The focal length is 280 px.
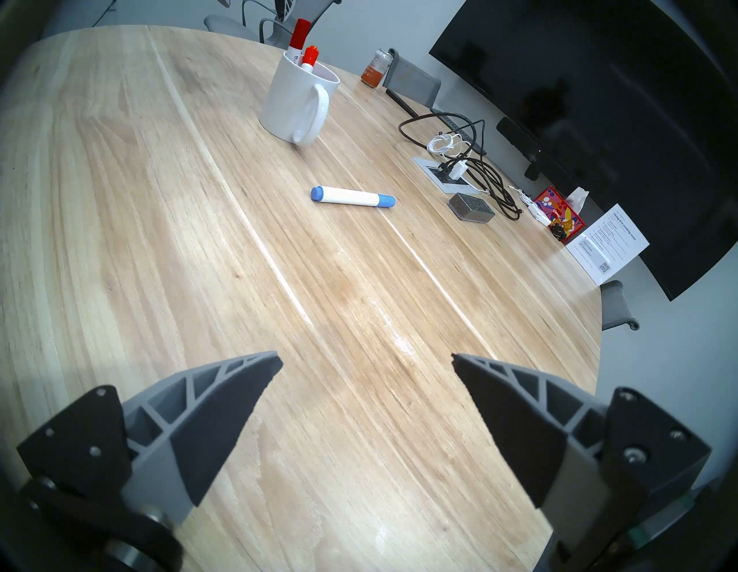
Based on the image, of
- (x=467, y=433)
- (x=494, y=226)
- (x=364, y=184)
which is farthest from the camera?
(x=494, y=226)

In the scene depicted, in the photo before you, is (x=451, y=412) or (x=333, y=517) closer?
(x=333, y=517)

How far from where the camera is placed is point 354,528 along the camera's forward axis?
149mm

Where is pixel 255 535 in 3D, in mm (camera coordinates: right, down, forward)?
(-58, 136, 123)

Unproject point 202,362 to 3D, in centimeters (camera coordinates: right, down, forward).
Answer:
(-10.1, 5.1, 16.5)

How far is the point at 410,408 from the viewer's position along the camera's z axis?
225 mm

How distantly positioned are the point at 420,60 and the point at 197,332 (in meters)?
1.846

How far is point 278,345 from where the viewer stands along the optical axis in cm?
19.9

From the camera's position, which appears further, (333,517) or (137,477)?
(333,517)

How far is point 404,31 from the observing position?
1438 millimetres

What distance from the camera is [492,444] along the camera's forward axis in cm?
24.5

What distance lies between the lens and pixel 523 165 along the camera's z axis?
1273 mm

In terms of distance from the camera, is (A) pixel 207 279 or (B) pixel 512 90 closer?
(A) pixel 207 279

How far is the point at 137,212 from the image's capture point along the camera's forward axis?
19.6cm

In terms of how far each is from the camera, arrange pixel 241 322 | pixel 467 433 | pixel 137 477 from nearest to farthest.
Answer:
pixel 137 477 < pixel 241 322 < pixel 467 433

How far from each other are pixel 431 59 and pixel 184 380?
1.871 metres

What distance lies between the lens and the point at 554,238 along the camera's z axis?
1045 mm

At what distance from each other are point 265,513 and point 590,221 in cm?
143.5

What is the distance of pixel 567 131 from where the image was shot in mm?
1017

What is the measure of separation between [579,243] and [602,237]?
9.5cm

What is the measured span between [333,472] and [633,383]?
5.498 ft

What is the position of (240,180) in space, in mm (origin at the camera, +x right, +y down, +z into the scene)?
(-129, -103, 279)

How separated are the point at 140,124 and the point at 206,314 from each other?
0.770ft
